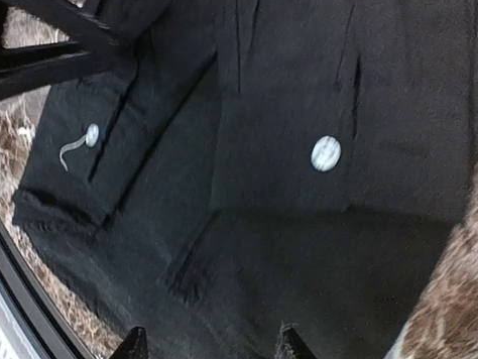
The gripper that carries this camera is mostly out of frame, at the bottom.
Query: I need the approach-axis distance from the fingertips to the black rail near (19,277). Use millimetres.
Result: 120
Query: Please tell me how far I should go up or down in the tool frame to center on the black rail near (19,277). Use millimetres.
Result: down 102
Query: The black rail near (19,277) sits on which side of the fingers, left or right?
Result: left
